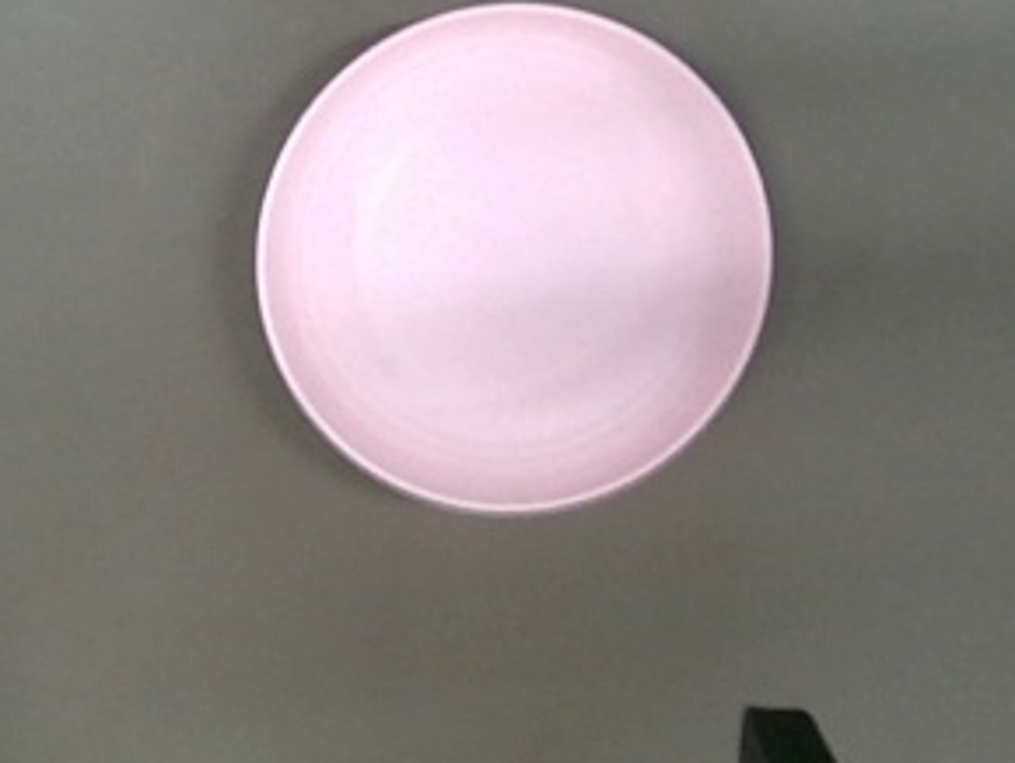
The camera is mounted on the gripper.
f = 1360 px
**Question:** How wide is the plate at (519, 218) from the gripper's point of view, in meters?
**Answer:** 0.203 metres.

